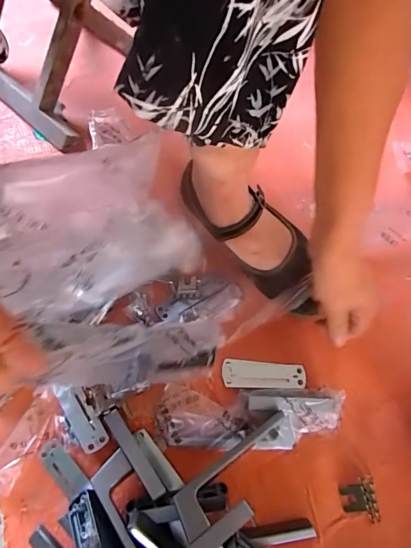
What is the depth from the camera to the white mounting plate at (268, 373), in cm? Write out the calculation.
Opposite edges: (221, 373), (306, 375)
Physical span across the line of sight ≈ 10.0 cm
Apparent span = √((306 − 221)² + (375 − 373)²) = 85 px
Focal length ≈ 390 px
Distance = focal length × physical span / apparent span = 390 × 10.0 / 85 = 45.9 cm
